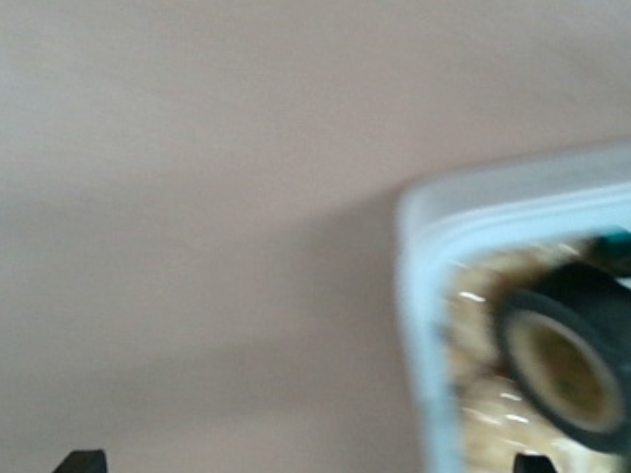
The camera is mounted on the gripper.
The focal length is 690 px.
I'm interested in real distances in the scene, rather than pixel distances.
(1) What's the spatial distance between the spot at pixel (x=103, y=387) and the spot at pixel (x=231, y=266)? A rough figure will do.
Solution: Approx. 9 cm
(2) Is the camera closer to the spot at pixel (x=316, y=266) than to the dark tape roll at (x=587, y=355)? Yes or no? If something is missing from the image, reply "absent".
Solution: No
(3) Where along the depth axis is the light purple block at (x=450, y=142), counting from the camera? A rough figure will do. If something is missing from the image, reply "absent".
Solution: absent
